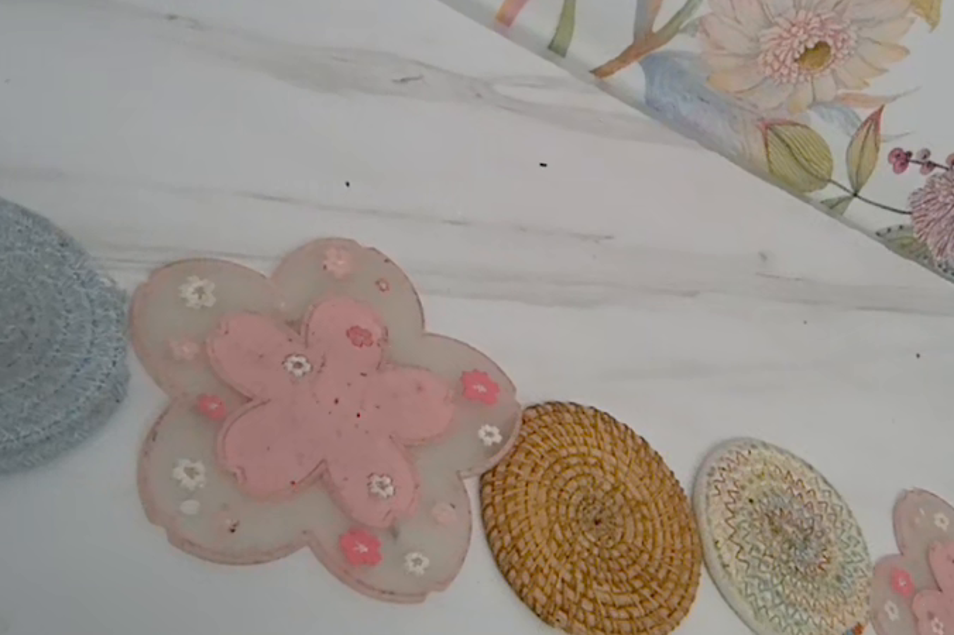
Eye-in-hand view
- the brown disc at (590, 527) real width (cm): 10.1
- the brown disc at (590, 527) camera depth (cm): 40.3
